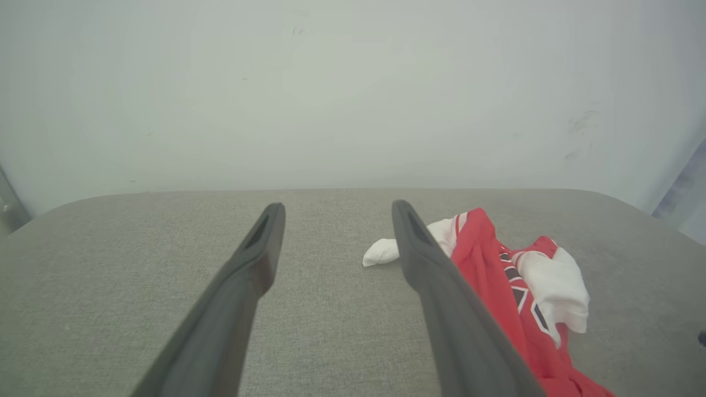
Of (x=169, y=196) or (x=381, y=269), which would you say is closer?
(x=381, y=269)

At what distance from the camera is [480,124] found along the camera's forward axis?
0.657 m

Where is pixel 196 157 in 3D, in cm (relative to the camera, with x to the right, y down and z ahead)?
(-34.6, -7.3, 59.6)

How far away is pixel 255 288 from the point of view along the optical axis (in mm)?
75

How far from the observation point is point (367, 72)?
1.847ft

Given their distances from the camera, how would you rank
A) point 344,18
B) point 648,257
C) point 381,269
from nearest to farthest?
point 381,269, point 648,257, point 344,18

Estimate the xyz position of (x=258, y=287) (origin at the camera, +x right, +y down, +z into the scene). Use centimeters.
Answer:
(-2.7, 2.8, 7.8)

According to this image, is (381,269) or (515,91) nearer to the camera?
(381,269)

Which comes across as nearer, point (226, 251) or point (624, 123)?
point (226, 251)

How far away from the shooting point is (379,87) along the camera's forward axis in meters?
0.581

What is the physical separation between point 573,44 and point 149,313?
2.979 ft

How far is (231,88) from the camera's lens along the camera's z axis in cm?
54.0

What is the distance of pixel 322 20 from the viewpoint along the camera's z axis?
0.509 metres

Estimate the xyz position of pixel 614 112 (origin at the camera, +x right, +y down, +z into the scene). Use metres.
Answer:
(0.715, -0.213, 0.697)

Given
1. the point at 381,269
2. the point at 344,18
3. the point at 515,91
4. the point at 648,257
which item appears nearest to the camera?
the point at 381,269

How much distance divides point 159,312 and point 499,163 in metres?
0.771

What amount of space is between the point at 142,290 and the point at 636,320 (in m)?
0.519

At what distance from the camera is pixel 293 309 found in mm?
256

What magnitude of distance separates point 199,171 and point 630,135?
46.00 inches

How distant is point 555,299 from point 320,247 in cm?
23.7

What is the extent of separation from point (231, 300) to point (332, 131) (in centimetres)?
57.0

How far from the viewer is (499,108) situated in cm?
64.4

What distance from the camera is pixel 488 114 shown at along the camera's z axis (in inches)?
25.50
